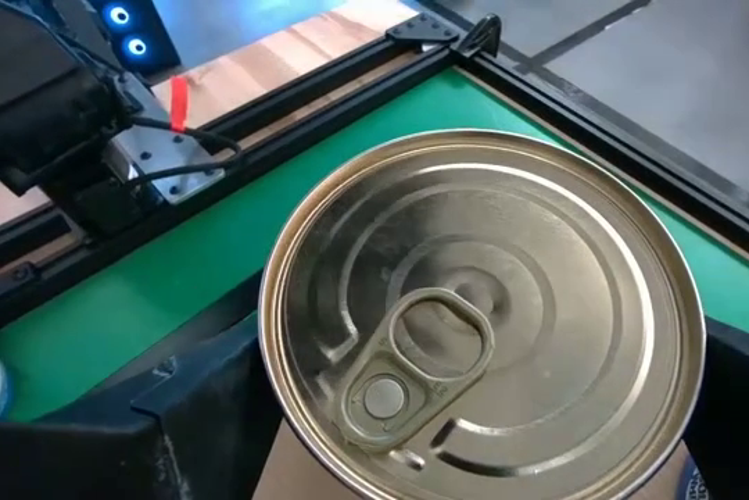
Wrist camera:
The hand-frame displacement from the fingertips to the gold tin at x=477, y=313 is 3 millimetres to the left, 14 millimetres up and 18 millimetres back.
